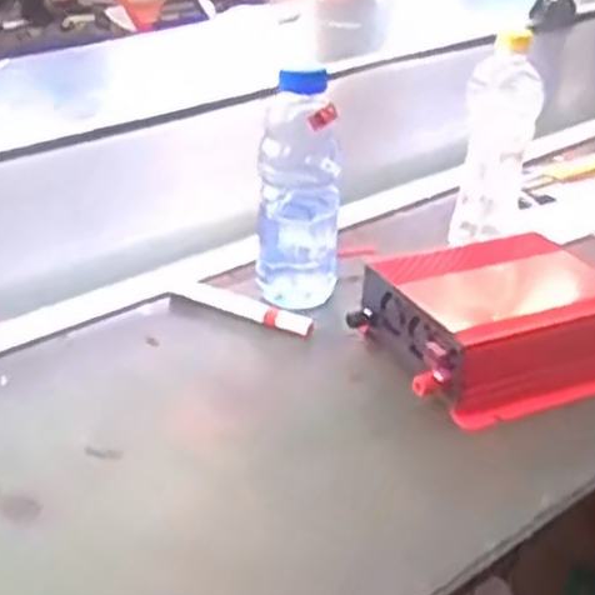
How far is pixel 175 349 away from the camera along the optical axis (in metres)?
0.760

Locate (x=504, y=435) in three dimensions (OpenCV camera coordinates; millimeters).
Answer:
(148, 99, 685)

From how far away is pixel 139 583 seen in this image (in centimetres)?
54.5

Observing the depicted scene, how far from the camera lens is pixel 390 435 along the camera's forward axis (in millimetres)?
658

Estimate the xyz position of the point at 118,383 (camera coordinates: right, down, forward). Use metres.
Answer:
(-0.137, 0.065, 0.718)

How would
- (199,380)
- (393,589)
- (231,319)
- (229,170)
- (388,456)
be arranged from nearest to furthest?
(393,589), (388,456), (199,380), (231,319), (229,170)

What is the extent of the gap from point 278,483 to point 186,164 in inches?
25.04

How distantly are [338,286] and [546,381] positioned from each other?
0.234 meters

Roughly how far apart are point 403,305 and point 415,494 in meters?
0.167

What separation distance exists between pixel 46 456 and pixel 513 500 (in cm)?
31.3

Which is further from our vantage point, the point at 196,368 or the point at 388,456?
the point at 196,368

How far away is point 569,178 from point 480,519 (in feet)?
1.972

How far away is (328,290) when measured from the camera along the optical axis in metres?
0.836

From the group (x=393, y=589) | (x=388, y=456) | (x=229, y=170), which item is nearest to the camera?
(x=393, y=589)

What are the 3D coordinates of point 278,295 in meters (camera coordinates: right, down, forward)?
(-0.017, -0.002, 0.825)

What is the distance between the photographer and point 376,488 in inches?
24.16

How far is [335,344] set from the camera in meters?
0.771

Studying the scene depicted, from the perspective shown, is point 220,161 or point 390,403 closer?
point 390,403

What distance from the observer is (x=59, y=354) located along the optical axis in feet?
2.446

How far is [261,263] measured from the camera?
834mm

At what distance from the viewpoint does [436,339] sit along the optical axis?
0.681 metres

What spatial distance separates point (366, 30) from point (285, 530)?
1.788m

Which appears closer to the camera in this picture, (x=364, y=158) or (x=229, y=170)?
(x=229, y=170)
